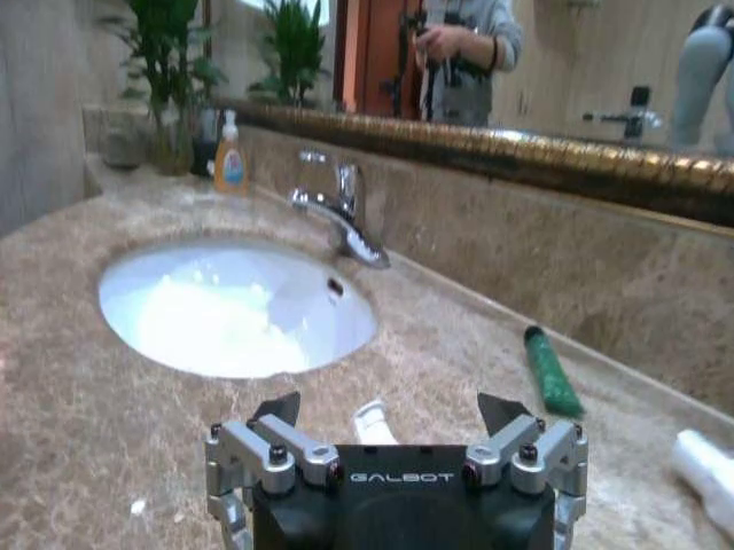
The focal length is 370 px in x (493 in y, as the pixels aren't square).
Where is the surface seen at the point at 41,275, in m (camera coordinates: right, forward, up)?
(-0.402, 0.456, 0.007)

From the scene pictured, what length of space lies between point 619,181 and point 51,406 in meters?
0.540

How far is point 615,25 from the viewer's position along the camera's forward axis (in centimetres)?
213.2

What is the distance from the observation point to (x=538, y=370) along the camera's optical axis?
365mm

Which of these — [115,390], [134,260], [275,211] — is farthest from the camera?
[275,211]

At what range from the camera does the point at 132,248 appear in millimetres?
603

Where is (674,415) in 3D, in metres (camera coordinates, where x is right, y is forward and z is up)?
(0.286, 0.347, -0.093)

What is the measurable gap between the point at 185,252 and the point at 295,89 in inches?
27.15

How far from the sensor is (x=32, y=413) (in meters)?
0.268

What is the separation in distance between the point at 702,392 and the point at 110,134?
4.462 feet

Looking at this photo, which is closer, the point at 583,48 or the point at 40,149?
the point at 40,149

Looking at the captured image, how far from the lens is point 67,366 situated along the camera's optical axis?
12.49 inches

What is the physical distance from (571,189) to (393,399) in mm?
292

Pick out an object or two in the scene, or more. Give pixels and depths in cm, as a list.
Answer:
- chrome faucet (340, 211): 60.8 cm
- orange bottle (233, 155): 100.5 cm
- white tube (705, 464): 25.4 cm
- small green tube (551, 371): 35.6 cm

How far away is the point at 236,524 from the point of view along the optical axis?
0.152 meters

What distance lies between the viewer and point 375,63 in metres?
2.166

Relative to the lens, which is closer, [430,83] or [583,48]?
[430,83]

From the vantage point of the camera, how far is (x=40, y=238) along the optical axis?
0.559 metres
